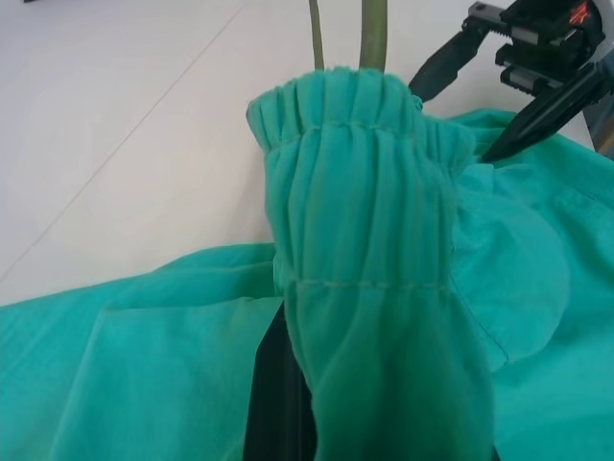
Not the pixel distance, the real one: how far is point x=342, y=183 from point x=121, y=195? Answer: ~24.5 cm
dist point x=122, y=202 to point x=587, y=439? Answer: ~28.4 cm
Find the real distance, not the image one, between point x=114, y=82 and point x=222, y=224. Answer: ~21.6 cm
